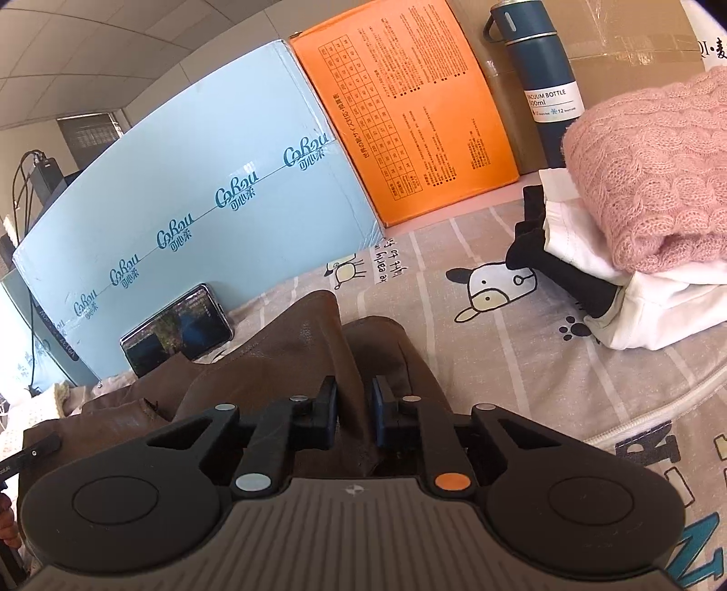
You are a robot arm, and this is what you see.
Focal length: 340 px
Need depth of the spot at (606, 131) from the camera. 14.3 centimeters
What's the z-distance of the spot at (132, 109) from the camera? 308.8 centimeters
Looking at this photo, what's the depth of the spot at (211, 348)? 37.4 centimeters
